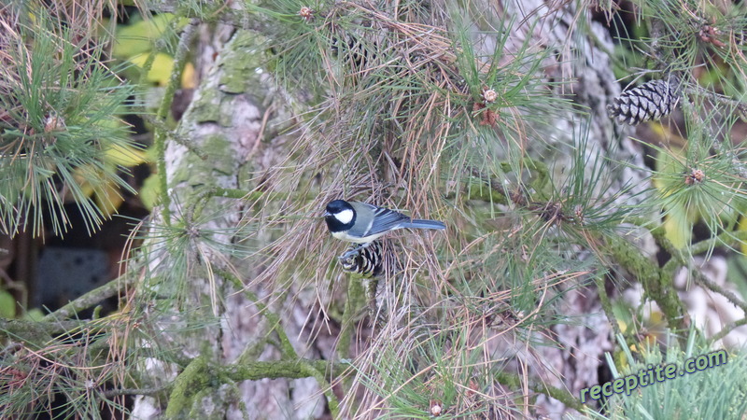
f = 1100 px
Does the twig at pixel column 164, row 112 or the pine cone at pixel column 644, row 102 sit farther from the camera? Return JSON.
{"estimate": "twig"}
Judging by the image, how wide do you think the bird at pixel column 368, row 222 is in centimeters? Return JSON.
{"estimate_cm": 4}
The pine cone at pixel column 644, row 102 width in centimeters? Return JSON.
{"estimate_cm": 4}
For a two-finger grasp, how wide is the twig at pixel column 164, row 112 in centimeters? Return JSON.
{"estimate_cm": 1}
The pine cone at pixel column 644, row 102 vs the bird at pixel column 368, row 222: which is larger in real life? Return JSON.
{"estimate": "bird"}
